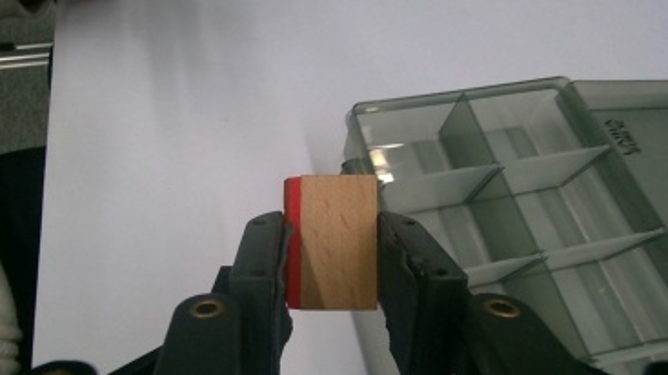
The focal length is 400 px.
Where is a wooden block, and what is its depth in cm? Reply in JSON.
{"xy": [330, 213], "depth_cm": 9.2}
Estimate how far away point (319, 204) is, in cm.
9.2
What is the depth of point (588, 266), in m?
0.22
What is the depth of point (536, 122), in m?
0.25
